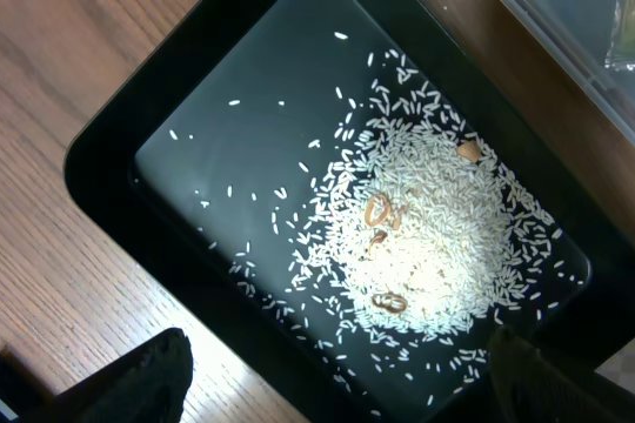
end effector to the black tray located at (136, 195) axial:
0.14 m
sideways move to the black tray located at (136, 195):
0.12 m left
